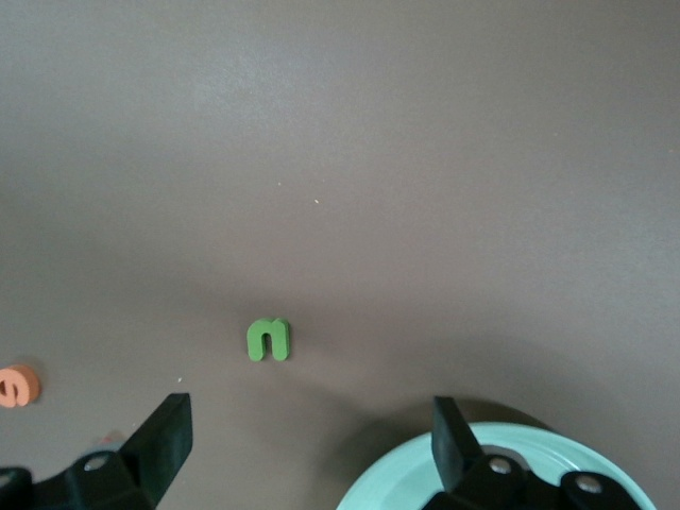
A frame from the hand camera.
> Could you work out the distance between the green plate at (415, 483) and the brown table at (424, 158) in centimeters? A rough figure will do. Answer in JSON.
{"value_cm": 19}
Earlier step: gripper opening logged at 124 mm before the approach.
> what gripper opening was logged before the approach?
124 mm
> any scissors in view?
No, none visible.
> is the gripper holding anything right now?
Nothing visible between the fingers.
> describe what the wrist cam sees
A plain grey-brown surface with a green letter-like piece, an orange piece at the left edge, a mint-green round dish at the bottom right, and black gripper fingers along the bottom.
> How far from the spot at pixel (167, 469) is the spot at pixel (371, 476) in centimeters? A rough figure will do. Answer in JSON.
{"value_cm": 14}
